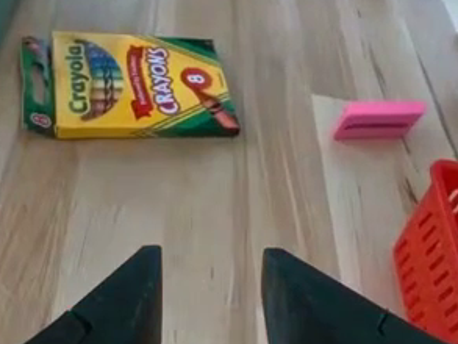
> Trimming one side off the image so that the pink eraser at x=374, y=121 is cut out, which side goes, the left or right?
Right.
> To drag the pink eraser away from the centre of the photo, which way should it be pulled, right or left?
Right.
